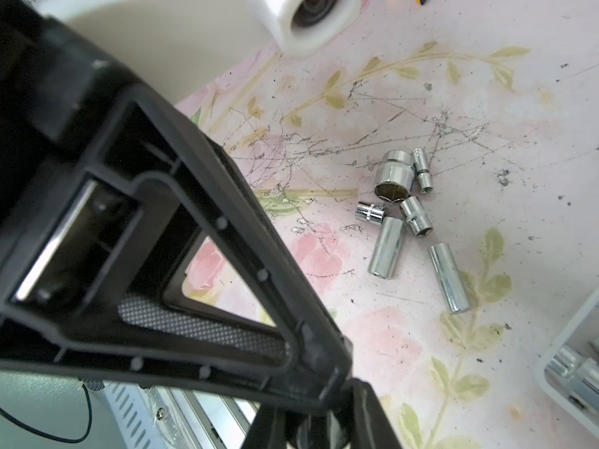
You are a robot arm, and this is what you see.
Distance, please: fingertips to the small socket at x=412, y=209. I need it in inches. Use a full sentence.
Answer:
The separation between the fingertips and the small socket at x=412, y=209 measures 7.5 inches.
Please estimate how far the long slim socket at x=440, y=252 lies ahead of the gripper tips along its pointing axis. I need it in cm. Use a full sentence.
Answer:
In the pointing direction, the distance still to close between the jaws and the long slim socket at x=440, y=252 is 14.2 centimetres.
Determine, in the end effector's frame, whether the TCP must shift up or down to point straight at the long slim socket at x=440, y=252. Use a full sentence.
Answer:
In the gripper frame, pointing straight at the long slim socket at x=440, y=252 requires the gripper to move down.
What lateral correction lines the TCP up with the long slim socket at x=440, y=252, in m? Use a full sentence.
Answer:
Taken left-right from the claw, the long slim socket at x=440, y=252 is located 0.093 metres right.
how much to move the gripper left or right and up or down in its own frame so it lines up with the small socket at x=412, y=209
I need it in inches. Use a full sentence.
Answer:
The sideways and vertical offset from the gripper's axis to the small socket at x=412, y=209 is 3.0 inches right and 0.8 inches down.
